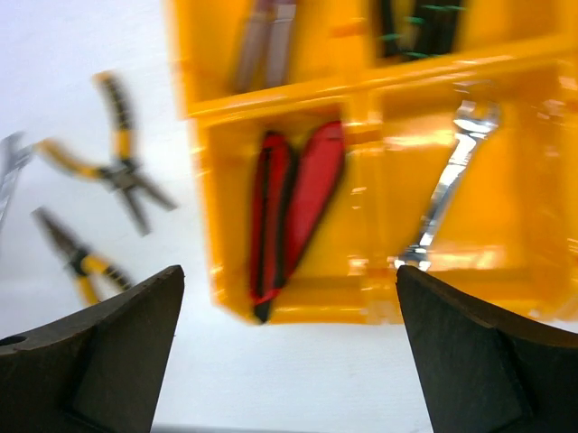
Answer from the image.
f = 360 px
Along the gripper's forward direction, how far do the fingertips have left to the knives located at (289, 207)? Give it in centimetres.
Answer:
About 12.3 centimetres
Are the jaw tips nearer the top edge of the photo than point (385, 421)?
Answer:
Yes
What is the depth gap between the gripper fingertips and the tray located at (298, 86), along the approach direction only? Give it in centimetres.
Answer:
About 13.0 centimetres
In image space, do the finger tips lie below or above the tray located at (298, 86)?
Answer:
Below
